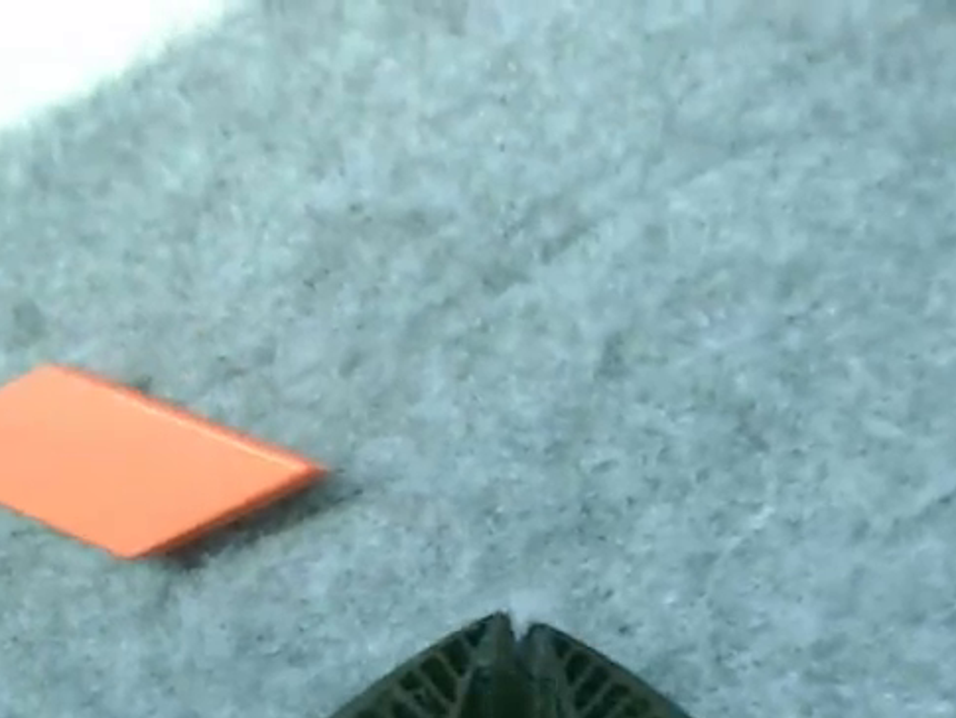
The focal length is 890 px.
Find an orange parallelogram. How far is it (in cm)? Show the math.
Location: (113, 456)
Opposite edges: (89, 543), (148, 395)
Apparent size = √((148 - 89)² + (543 - 395)²) = 159 px
True size ≈ 2.6 cm
Depth = focal length × true size / apparent size = 890 × 2.6 / 159 = 14.6 cm
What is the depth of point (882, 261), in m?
0.136
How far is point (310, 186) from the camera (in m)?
0.148
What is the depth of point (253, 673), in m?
0.151
